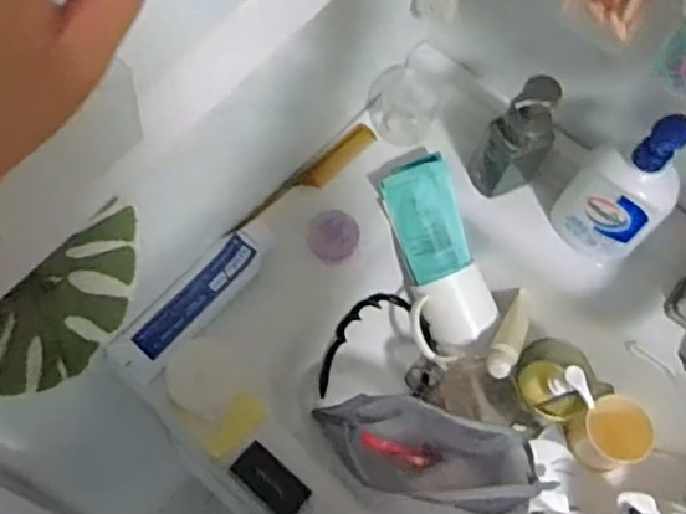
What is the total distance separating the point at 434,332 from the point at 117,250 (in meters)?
0.424

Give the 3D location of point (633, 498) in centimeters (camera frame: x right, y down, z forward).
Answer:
(27.8, 23.1, 73.3)

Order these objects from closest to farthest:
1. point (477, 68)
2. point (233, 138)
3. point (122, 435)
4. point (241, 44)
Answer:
point (241, 44) → point (233, 138) → point (477, 68) → point (122, 435)

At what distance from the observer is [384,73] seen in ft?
2.714

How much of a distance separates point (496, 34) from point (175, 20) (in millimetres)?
515

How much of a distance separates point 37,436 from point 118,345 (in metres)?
0.811

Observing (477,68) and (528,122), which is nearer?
(528,122)

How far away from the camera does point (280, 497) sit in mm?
650

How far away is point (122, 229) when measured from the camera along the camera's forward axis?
499 mm

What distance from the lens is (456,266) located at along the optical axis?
816 mm

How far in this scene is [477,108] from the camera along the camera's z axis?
0.844 m

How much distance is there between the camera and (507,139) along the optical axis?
735 mm

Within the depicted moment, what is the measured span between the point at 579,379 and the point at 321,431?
0.268 meters

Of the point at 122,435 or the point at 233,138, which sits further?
the point at 122,435

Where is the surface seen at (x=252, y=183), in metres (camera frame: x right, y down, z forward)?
(-0.095, -0.079, 0.742)

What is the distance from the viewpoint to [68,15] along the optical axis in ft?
0.607

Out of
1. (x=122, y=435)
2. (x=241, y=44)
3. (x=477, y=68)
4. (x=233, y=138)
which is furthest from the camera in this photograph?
(x=122, y=435)

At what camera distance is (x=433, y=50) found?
0.831 meters

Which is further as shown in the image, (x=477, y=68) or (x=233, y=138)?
(x=477, y=68)

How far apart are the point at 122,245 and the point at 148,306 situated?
0.193m

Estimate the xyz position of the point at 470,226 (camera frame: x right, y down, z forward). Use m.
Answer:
(0.147, -0.038, 0.858)

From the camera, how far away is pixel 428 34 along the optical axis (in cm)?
83.3
